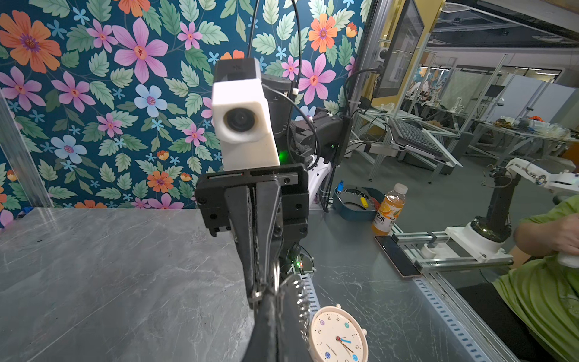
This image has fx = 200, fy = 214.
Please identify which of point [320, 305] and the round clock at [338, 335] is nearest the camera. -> round clock at [338, 335]
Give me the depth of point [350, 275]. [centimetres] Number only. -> 61.6
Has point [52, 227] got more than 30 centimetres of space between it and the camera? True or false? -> True
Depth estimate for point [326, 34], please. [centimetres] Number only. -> 60.2
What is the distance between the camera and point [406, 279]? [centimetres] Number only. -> 63.8
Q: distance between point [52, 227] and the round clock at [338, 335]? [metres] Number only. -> 0.827
